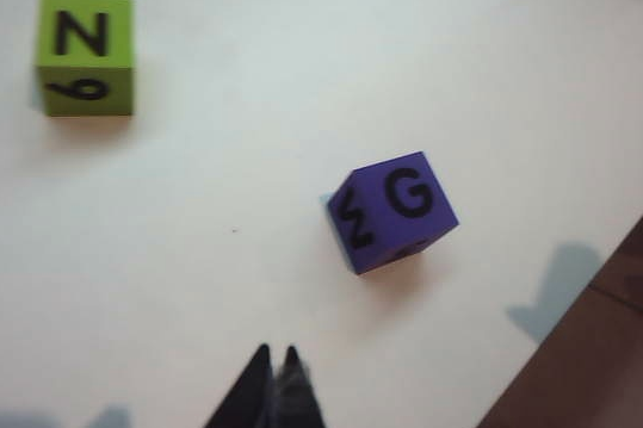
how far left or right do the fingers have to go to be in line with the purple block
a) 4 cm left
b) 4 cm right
b

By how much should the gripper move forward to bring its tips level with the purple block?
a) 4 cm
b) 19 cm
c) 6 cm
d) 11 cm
b

